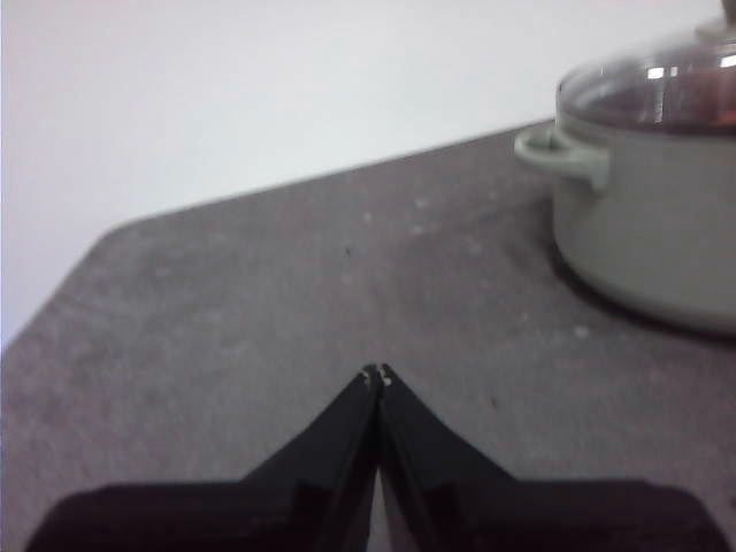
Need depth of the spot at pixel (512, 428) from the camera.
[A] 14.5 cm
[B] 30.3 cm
[B] 30.3 cm
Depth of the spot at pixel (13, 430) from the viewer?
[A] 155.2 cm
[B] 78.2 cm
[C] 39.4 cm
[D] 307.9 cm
[C] 39.4 cm
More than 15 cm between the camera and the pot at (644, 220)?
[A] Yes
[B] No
[A] Yes
